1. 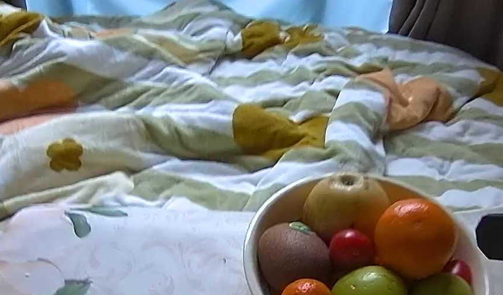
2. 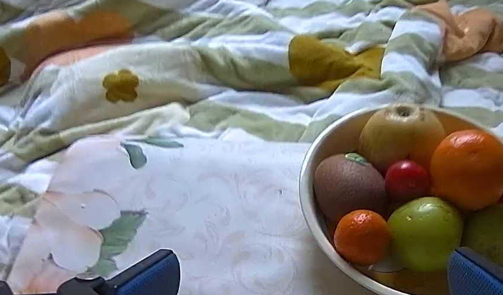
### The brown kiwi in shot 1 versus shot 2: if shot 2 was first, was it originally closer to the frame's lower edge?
No.

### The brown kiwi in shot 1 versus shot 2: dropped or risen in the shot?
Dropped.

